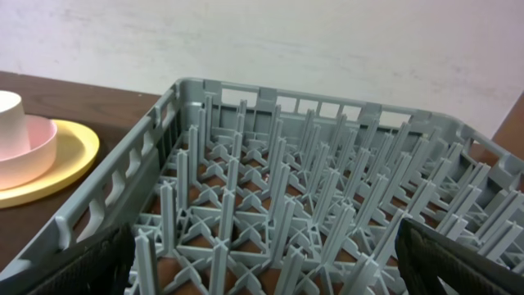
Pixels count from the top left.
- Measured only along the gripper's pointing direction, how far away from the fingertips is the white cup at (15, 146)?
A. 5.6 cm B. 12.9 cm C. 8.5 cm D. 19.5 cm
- D
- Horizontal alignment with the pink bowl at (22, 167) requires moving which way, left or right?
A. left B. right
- A
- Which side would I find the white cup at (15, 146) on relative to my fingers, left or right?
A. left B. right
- A
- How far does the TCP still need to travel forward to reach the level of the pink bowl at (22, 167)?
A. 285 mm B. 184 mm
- B
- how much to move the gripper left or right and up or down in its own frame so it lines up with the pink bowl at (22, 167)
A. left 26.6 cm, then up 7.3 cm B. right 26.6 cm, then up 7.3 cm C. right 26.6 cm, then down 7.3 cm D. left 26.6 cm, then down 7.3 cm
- D
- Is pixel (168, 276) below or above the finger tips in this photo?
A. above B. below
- B
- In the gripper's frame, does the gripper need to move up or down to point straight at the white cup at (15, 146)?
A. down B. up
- A
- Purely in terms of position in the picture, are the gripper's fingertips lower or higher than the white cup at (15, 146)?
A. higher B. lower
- B
